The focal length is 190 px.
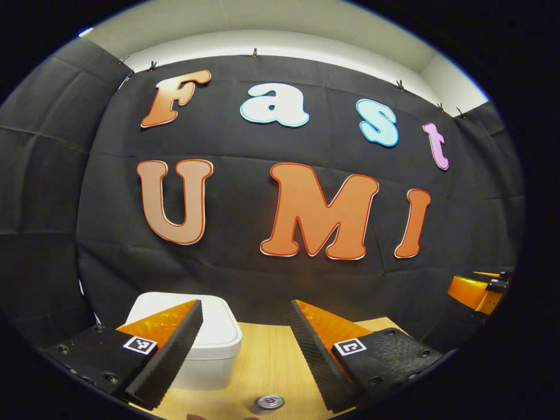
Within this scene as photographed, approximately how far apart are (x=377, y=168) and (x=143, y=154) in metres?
0.867

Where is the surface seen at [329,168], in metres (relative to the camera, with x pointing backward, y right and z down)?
(-0.594, 0.169, -0.155)

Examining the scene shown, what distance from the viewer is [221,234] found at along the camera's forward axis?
1.892 ft

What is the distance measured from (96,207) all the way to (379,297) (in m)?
1.295

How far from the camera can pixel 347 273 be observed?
63.4 centimetres

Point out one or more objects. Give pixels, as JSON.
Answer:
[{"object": "wooden worktop", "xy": [263, 361]}]

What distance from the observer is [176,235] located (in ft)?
1.840

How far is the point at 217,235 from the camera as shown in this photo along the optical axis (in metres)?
0.576

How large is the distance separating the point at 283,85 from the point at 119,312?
4.657ft

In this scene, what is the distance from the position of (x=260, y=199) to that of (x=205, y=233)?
0.733 ft

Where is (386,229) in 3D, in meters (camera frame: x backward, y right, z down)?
(-0.620, 0.405, 0.077)

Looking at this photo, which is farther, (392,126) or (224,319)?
(392,126)

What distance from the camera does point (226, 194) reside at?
567 millimetres

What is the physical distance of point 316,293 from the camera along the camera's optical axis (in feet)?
2.113

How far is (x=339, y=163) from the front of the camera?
598 millimetres

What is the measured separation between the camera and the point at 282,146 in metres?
0.586

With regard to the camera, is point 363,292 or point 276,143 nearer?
point 276,143
